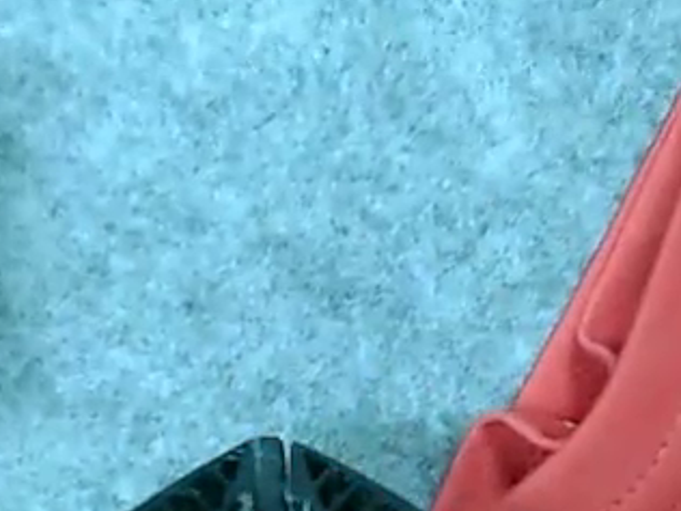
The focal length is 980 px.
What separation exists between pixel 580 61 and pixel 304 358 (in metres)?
0.059

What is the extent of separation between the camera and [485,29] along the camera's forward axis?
0.144m

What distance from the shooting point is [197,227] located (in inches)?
5.39

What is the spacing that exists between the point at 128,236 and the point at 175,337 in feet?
0.051

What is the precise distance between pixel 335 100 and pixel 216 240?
0.086ft

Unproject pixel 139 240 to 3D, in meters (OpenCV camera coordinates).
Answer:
(-0.028, -0.002, 0.136)

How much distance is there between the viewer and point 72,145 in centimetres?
13.6

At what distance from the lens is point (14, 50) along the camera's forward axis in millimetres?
137

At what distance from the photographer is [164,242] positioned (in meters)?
0.136

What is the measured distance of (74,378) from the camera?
0.134m

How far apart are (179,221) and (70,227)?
15 millimetres

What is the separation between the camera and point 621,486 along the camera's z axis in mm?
126

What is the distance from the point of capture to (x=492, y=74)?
143 mm

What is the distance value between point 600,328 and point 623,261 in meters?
0.010

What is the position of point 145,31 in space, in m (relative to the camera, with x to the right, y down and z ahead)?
(-0.027, -0.031, 0.139)

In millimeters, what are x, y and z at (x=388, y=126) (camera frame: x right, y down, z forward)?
(7, -18, 141)

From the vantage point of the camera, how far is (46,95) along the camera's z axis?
0.136 m
